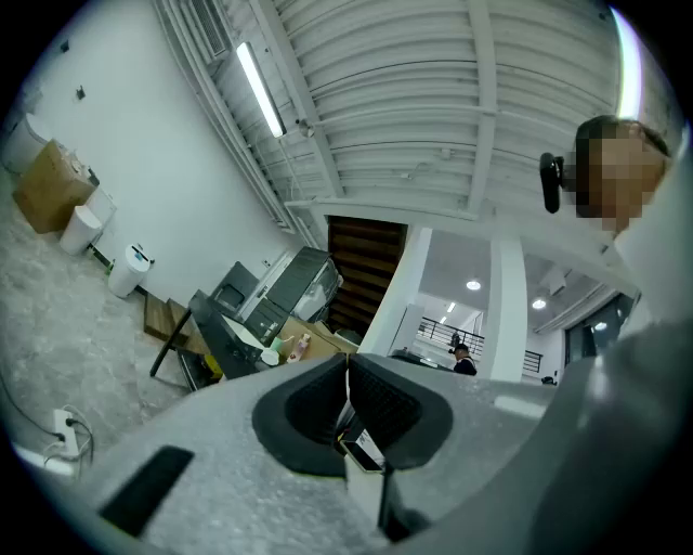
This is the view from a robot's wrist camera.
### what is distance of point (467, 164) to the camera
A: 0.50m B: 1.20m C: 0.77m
B

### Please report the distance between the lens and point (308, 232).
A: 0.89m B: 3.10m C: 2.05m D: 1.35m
B

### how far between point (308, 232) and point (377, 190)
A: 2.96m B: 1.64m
B

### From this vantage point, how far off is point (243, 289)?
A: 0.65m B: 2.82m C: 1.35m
B

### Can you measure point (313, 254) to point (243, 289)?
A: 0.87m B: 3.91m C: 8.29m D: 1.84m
D

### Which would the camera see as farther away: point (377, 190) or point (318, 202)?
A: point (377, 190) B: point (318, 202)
B

